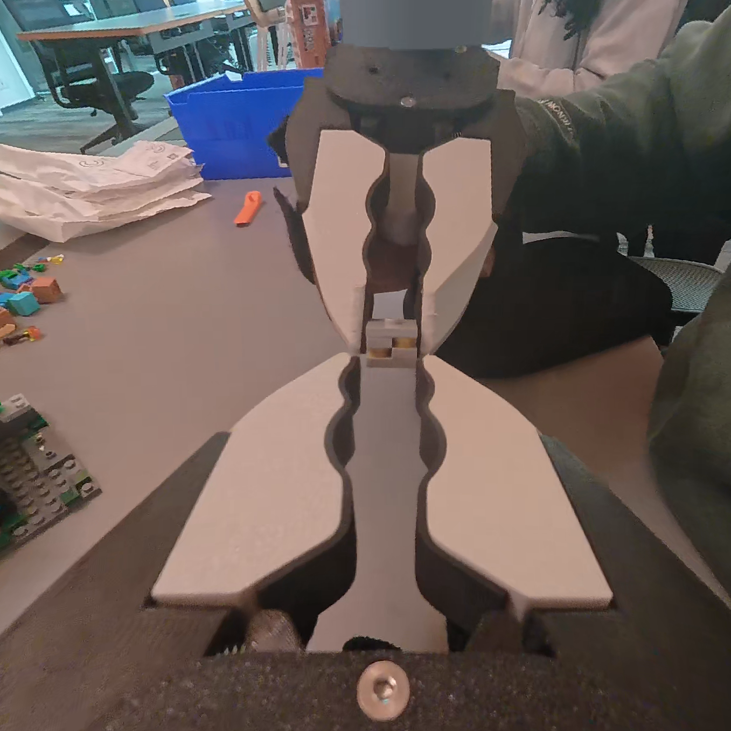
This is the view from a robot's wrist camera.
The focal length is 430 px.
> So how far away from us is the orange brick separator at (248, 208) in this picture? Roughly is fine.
Roughly 51 centimeters from the viewpoint.
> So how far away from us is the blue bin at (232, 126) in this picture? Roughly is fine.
Roughly 57 centimeters from the viewpoint.
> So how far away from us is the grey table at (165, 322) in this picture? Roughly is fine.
Roughly 36 centimeters from the viewpoint.
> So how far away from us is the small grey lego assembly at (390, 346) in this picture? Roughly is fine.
Roughly 14 centimeters from the viewpoint.
